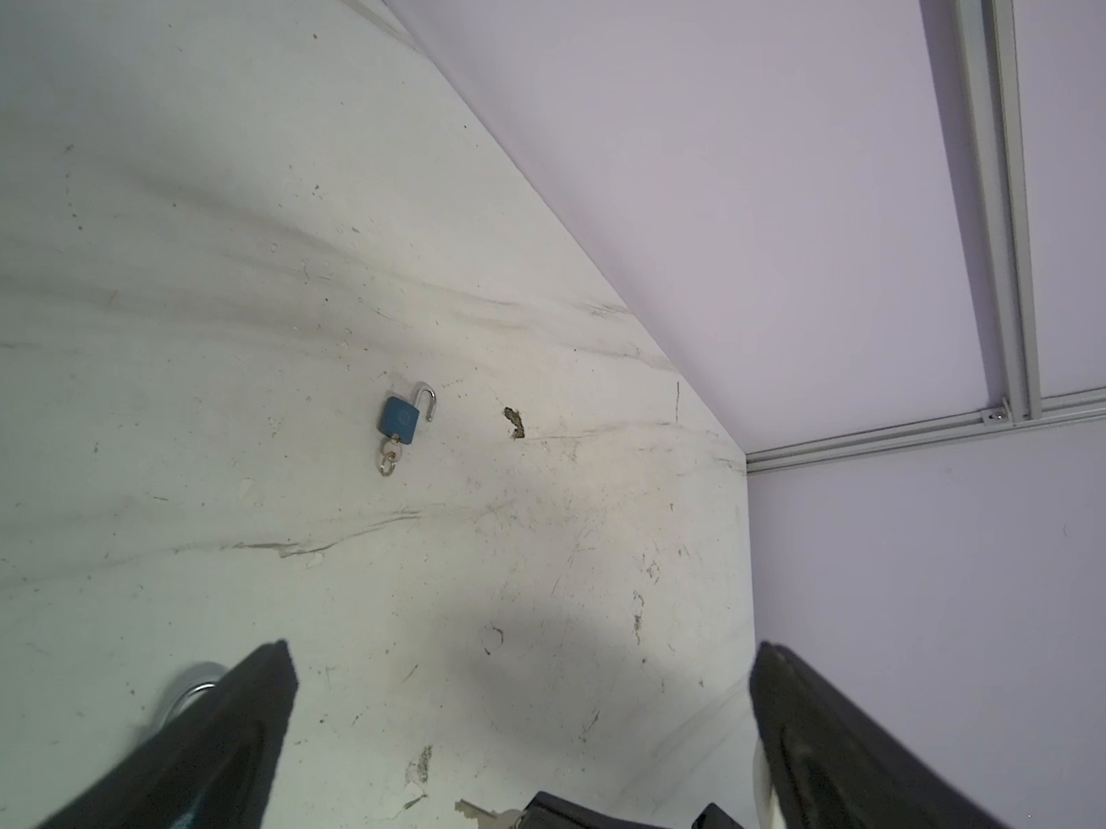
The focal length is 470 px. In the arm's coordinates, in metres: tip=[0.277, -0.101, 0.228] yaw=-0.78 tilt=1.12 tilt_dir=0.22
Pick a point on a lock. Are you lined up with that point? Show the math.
Lock: pixel (399, 418)
Going straight down, the gripper lands at: (191, 645)
Offset right in the picture ≈ 0.090 m
Offset up in the picture ≈ 0.131 m
Picture right, in the arm's axes = (cos(yaw), sin(yaw)) = (cos(-0.78), sin(-0.78)) = (0.711, -0.703)
Picture up, in the arm's axes = (-sin(yaw), cos(yaw)) = (0.703, 0.711)
Move = offset right × picture right + offset up × picture up = 0.090 × (0.711, -0.703) + 0.131 × (0.703, 0.711) = (0.156, 0.030) m
New position = tip + move = (0.277, -0.101) + (0.156, 0.030) = (0.433, -0.071) m
Length of the move = √(0.156² + 0.030²) = 0.159 m
Lined up (within 0.02 m)? 0.159 ≥ 0.02, so no
